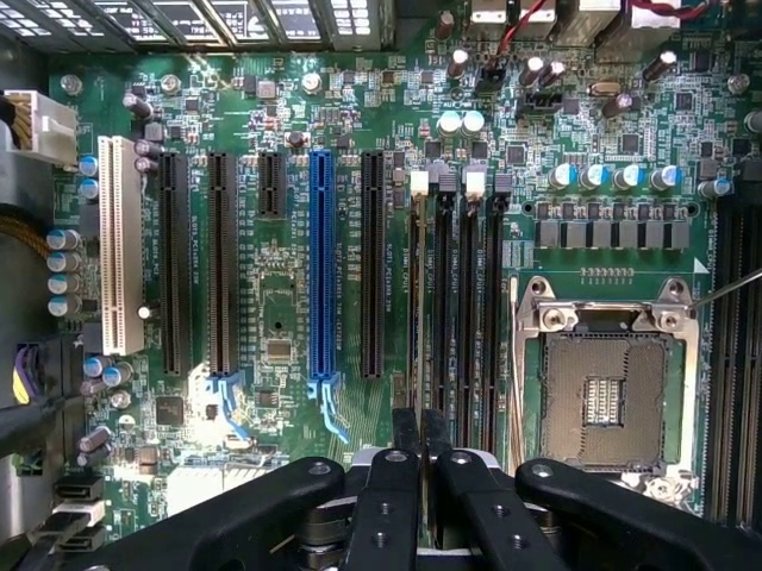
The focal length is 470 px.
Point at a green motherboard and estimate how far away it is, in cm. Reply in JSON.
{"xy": [286, 297], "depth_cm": 19.3}
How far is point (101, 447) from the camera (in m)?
0.195
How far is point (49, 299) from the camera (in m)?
0.194
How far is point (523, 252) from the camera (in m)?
0.189
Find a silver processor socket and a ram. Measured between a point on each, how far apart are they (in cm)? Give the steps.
Silver processor socket: pixel (600, 399), depth ≈ 19.1 cm
Ram: pixel (414, 311), depth ≈ 19.0 cm
Difference in the image plane ≈ 8.5 cm
Depth difference = 19.1 − 19.0 = 0.1 cm
Distance = √(difference in the image plane² + depth difference²) = √(8.5² + 0.1²) = 8.5 cm
